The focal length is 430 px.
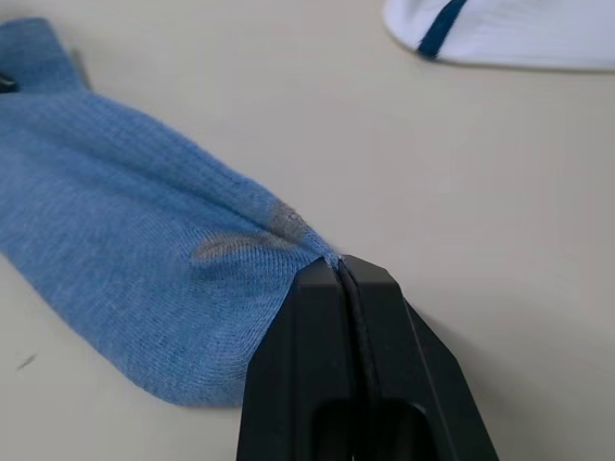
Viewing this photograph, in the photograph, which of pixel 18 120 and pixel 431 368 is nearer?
pixel 431 368

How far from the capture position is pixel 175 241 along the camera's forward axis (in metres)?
0.115

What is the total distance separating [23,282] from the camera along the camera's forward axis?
130 mm

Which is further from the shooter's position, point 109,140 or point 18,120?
point 18,120

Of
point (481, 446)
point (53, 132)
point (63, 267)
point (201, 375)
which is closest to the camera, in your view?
point (481, 446)

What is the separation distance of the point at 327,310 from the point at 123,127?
9.8 centimetres

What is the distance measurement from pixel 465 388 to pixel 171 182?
0.095 m

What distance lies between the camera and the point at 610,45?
148 mm

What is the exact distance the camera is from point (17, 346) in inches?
4.80

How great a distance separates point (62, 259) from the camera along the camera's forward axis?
124mm

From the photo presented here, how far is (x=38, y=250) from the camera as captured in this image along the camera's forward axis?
0.128m

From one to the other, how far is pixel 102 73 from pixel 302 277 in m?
0.164

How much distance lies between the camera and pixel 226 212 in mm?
118

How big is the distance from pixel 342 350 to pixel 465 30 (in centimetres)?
14.7

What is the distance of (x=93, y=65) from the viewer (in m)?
0.195

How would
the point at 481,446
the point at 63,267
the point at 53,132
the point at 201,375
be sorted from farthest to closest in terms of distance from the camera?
the point at 53,132
the point at 63,267
the point at 201,375
the point at 481,446

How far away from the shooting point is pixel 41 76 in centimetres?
17.7

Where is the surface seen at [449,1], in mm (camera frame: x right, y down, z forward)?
(55, -89, 163)

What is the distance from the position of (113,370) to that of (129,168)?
0.059 meters

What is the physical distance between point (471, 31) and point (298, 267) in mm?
121

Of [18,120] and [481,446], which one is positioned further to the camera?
[18,120]

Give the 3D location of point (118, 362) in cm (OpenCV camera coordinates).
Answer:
(-4.9, 3.4, 10.8)

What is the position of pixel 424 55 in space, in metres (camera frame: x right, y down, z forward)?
(0.045, -0.068, 0.163)
